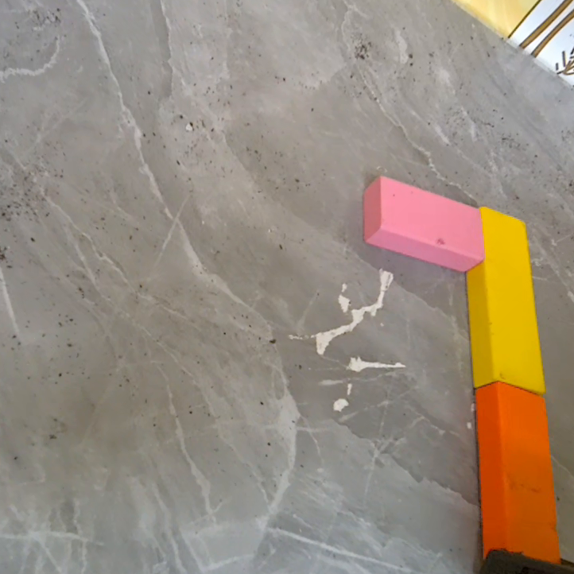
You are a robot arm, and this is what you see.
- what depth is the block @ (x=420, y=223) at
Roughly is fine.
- 26 centimeters
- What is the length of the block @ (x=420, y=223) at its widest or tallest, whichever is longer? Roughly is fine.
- 6 centimeters
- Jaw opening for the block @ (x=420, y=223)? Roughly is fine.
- 3 centimeters
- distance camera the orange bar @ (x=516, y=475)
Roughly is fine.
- 23 centimeters
